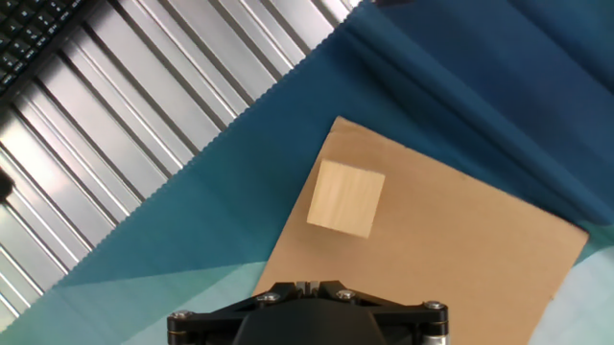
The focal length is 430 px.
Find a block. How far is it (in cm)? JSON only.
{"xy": [348, 185], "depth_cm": 39.5}
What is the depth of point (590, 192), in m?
0.42
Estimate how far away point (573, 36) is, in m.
0.44
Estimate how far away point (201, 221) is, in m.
0.47
